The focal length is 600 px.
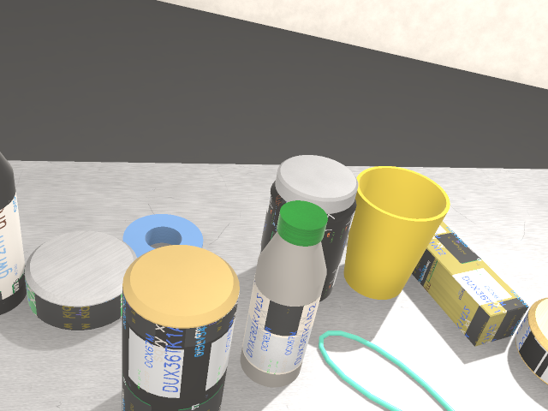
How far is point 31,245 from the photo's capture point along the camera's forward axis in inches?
20.25

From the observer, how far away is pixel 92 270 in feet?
1.48

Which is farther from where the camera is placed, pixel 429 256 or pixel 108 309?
pixel 429 256

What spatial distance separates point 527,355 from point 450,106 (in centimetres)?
202.2

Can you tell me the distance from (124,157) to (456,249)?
4.434 feet

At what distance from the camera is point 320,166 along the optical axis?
47.5 centimetres

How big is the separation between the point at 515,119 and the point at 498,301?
206.5 centimetres

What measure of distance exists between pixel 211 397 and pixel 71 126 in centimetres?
162.7

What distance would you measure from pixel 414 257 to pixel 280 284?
0.16m

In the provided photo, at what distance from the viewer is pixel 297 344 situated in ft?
1.35

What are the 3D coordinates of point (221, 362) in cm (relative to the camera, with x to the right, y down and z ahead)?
(-3.1, 9.3, 35.2)

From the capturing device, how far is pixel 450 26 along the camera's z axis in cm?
263.6

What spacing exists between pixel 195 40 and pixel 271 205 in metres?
2.22

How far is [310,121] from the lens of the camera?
6.895ft

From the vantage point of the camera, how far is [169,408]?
1.157ft

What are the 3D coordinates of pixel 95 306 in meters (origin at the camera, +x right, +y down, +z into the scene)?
(-0.130, 0.073, 0.432)

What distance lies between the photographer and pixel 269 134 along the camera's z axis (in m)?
1.98

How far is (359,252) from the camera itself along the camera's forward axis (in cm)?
50.5

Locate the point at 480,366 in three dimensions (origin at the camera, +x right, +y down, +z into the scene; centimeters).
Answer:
(16.4, 12.8, 48.2)
